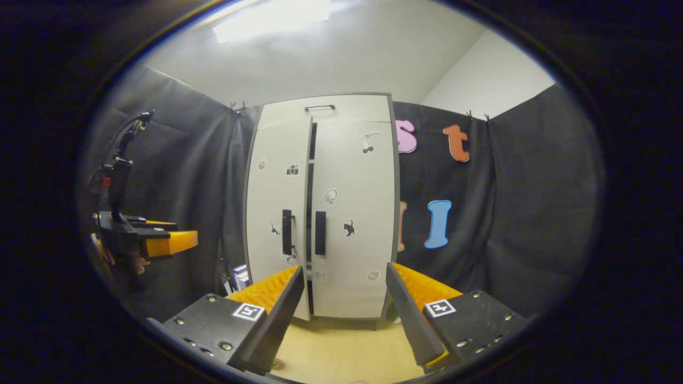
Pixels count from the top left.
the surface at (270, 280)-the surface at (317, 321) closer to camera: the surface at (270, 280)
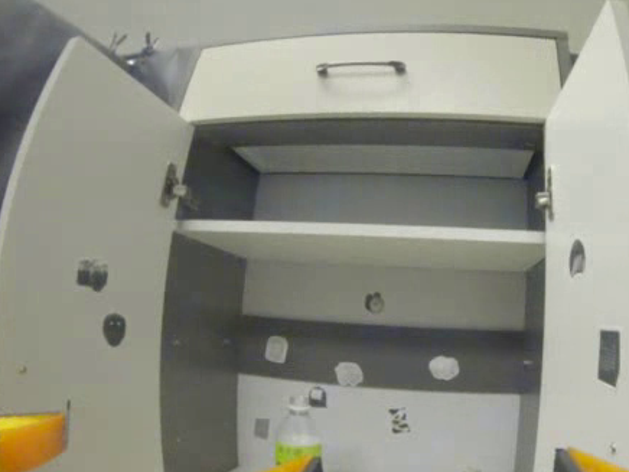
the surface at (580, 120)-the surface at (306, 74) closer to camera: the surface at (580, 120)
